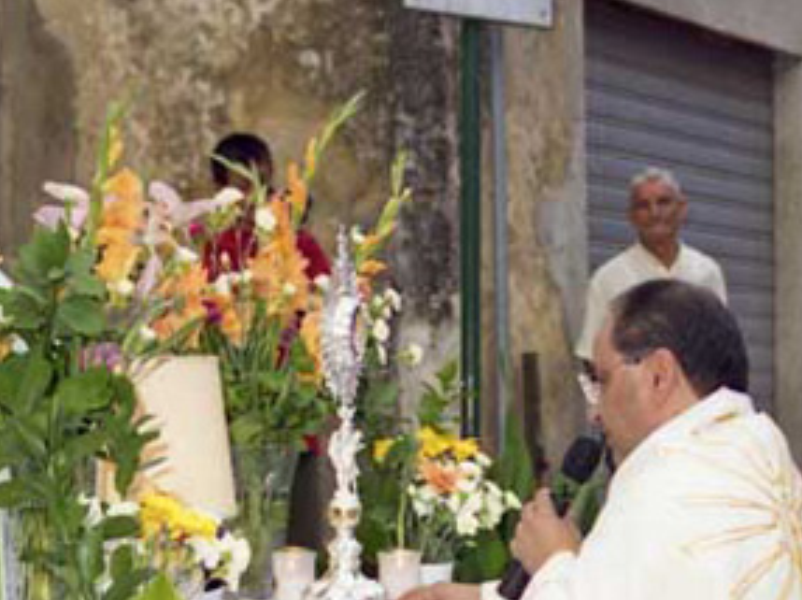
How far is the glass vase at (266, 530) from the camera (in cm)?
387.9
